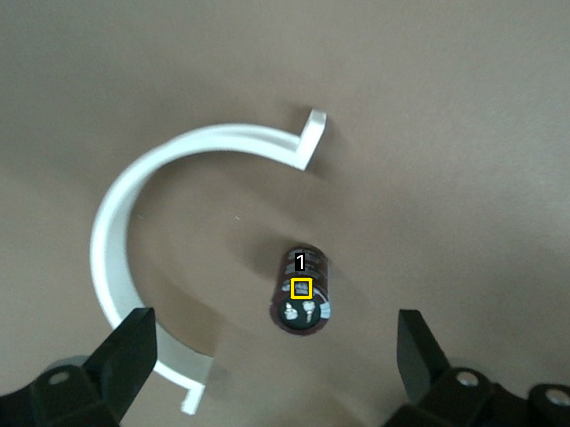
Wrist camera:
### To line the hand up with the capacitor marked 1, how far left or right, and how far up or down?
Right by 0.4 inches, up by 0.3 inches.

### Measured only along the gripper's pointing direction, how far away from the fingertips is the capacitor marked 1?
About 1.2 inches.

